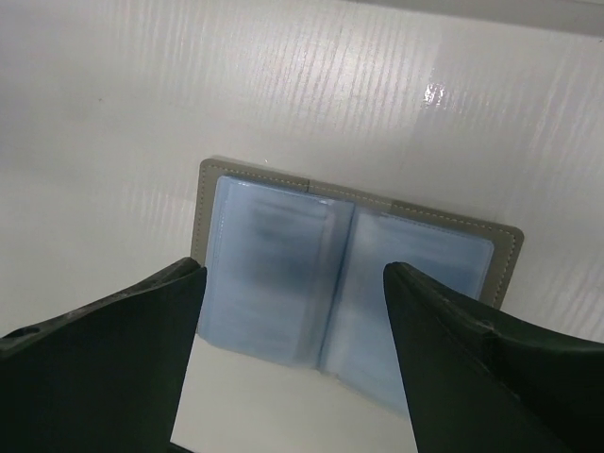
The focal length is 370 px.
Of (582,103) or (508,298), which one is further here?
(508,298)

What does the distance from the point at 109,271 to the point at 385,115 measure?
0.615 ft

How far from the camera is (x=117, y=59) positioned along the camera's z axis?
199 mm

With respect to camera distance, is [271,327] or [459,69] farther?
[271,327]

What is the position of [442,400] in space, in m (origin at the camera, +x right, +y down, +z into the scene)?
(0.035, 0.044, 0.091)

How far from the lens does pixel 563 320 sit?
6.86 inches

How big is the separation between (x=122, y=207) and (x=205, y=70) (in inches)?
3.68

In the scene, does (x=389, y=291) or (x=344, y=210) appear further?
(x=344, y=210)

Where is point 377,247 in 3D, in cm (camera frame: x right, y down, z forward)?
(3.8, 1.2, 18.0)

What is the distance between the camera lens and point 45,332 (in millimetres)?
73

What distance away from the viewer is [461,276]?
17.2cm

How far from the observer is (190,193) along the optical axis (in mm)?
206

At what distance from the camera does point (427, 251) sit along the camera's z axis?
173 mm

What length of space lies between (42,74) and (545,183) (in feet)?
0.888

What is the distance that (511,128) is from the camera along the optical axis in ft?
0.533

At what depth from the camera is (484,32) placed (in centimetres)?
15.7

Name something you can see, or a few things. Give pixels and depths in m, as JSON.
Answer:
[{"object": "card holder", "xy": [354, 283], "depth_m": 0.187}]

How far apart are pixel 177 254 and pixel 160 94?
0.292ft
